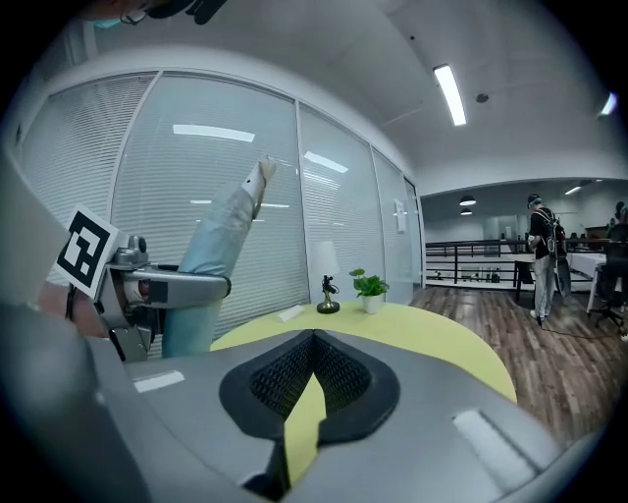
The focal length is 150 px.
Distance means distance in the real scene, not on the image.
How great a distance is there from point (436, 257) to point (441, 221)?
2.997 feet

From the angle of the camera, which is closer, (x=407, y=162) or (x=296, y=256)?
(x=296, y=256)

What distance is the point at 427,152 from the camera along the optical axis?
2.609 m

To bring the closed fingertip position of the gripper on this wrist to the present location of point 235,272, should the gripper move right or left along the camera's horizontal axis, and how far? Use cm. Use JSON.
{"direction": "left", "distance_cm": 41.6}

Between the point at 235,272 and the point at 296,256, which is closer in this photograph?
the point at 235,272

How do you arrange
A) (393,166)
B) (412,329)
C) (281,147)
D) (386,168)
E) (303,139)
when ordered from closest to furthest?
1. (412,329)
2. (281,147)
3. (303,139)
4. (386,168)
5. (393,166)

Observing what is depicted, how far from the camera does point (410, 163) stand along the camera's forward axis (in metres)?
2.822

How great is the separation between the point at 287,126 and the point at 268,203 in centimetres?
67.0

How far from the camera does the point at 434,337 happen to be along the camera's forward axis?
40.0 centimetres

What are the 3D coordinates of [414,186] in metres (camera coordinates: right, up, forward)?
(2.297, 1.513, 2.860)

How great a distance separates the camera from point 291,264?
37.26 inches

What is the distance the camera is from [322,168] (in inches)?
43.89

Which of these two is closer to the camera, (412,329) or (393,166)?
(412,329)

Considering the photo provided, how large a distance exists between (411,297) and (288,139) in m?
2.991

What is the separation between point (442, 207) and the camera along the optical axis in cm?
291.6

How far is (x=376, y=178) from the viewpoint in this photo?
167.6 centimetres

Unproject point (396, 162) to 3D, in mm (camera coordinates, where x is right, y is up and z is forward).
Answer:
(1477, 1603, 2220)

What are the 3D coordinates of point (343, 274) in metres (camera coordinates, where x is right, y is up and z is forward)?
(0.250, -0.188, 1.227)

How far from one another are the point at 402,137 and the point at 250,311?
4.151 m

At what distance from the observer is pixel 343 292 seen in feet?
4.019

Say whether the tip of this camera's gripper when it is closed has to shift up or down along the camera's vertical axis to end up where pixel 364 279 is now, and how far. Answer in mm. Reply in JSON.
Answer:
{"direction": "down", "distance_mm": 89}

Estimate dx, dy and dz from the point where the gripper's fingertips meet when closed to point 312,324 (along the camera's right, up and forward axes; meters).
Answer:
(-0.001, -0.287, 0.551)

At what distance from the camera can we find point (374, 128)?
182.5 centimetres

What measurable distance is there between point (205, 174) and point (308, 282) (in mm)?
906

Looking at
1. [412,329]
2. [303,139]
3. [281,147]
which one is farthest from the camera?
[303,139]

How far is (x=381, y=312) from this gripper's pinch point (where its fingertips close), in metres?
0.723

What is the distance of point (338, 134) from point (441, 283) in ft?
11.824
